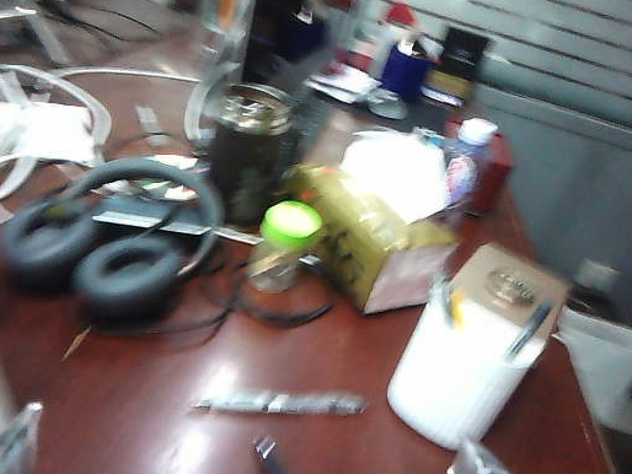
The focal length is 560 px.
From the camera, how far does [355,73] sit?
1303 mm

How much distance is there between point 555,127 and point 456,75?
0.334 m

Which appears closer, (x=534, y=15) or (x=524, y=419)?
(x=524, y=419)

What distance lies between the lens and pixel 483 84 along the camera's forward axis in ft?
5.074

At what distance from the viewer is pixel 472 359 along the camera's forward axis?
0.417 meters

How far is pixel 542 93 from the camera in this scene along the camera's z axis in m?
1.558

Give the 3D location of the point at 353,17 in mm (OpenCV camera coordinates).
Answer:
(96, -564, 1434)

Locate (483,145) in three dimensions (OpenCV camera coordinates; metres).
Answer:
(0.189, -0.104, 0.637)

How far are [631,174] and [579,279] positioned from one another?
35.5 centimetres

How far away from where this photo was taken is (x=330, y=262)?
615 mm

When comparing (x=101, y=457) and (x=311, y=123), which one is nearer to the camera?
(x=101, y=457)

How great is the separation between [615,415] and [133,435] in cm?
170.5

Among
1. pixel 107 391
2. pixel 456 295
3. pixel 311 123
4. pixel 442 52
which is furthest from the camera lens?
pixel 442 52

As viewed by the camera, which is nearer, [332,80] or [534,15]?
[332,80]

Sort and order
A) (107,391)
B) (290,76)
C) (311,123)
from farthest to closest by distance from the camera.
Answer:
(311,123)
(290,76)
(107,391)

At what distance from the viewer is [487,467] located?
8.9 centimetres

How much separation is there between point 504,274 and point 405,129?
645mm

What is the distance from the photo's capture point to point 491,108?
1557mm

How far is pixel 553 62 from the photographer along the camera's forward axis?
1518 mm

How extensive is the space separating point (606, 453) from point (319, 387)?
0.879ft

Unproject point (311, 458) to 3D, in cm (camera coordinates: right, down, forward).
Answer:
(-0.3, 16.5, 41.8)

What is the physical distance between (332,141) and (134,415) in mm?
655

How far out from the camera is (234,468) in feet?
1.292
